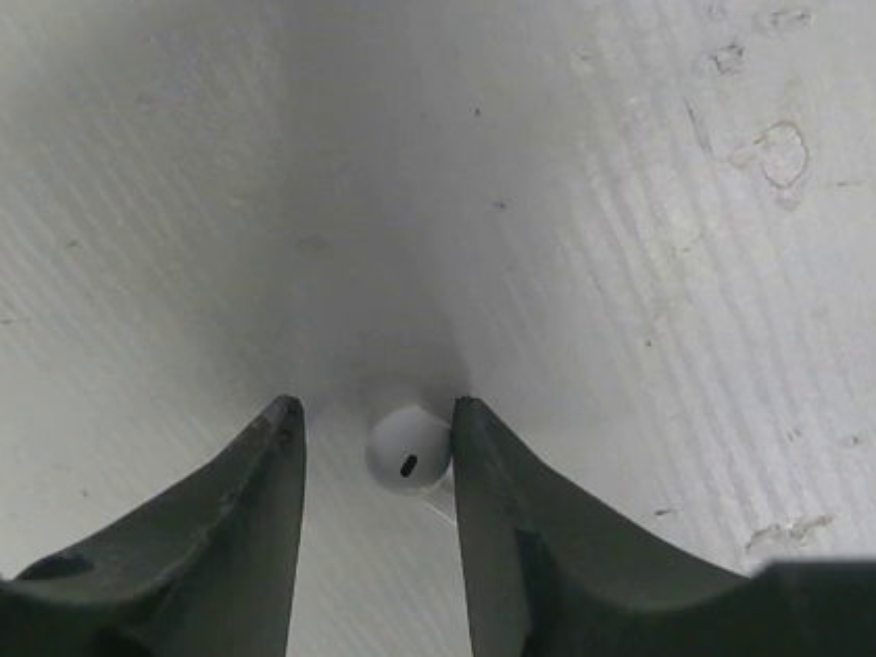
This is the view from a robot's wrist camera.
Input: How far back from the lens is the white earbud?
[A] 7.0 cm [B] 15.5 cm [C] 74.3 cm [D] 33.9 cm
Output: B
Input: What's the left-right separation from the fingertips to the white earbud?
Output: 0.6 cm to the right.
